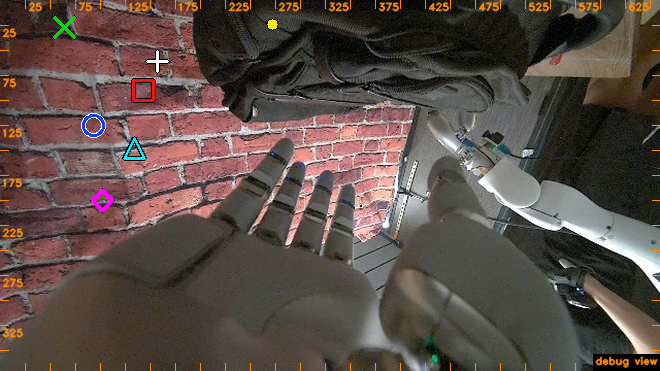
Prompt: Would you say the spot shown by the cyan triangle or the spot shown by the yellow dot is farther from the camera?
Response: spot shown by the cyan triangle

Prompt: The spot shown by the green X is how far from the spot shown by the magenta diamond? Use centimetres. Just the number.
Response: 34.9

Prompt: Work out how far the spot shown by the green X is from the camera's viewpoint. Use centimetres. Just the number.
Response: 45.1

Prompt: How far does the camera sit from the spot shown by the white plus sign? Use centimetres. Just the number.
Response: 55.8

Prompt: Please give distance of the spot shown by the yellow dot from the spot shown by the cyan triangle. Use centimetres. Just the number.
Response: 58.3

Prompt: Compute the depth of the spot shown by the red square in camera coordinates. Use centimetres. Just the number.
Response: 55.4

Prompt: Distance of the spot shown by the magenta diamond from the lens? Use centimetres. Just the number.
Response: 58.2

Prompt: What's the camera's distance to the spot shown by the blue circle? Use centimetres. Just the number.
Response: 51.8

